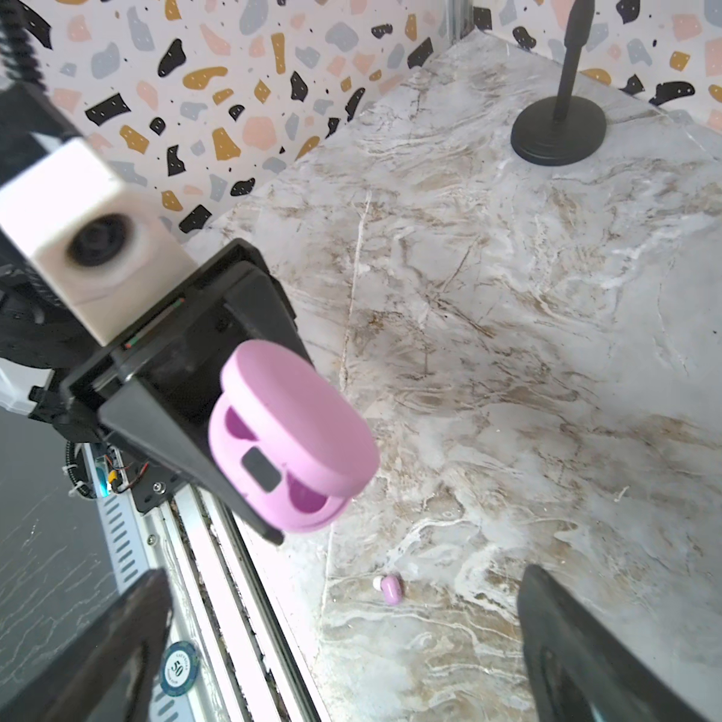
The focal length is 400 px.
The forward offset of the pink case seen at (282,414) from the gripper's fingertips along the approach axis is 41 mm.
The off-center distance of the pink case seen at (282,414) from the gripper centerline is 20 mm to the left.
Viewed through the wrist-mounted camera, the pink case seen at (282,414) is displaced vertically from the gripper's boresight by 18 mm up.
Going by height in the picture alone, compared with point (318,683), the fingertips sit higher.
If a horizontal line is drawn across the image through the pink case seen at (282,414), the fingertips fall below it.
